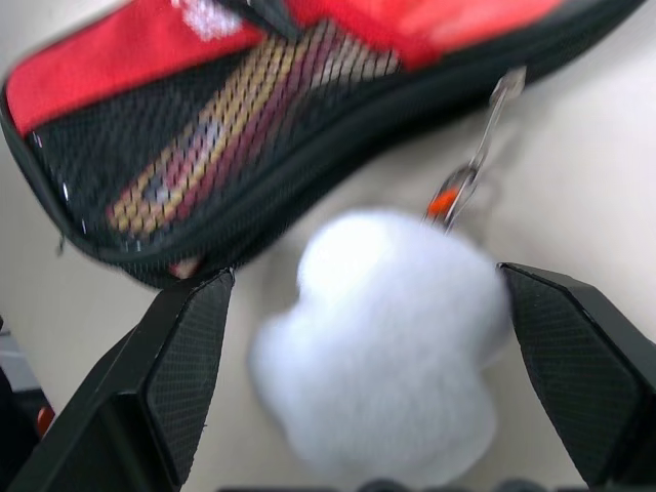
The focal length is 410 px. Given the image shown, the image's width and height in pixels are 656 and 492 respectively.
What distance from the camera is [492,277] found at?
3.57 inches

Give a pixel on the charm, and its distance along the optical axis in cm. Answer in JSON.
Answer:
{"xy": [384, 339], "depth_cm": 8.3}

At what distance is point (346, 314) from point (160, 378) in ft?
0.13

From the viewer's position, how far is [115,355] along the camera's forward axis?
65 mm

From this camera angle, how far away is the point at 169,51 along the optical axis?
0.14m

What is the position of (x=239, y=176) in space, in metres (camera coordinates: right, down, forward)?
(-0.023, -0.019, 0.114)

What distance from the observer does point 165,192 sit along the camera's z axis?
118mm

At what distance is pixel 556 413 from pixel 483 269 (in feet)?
0.10

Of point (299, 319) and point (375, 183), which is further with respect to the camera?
point (375, 183)

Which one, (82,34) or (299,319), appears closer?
(299,319)

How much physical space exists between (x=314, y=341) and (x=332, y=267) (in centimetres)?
1.7

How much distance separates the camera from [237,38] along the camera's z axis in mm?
129

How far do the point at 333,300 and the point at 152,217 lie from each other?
6.1cm

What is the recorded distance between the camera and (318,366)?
3.37 inches

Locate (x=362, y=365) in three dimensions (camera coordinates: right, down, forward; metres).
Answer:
(0.008, 0.024, 0.082)

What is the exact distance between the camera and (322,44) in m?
0.12

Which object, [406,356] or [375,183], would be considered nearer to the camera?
[406,356]

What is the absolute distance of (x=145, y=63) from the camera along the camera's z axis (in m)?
0.14
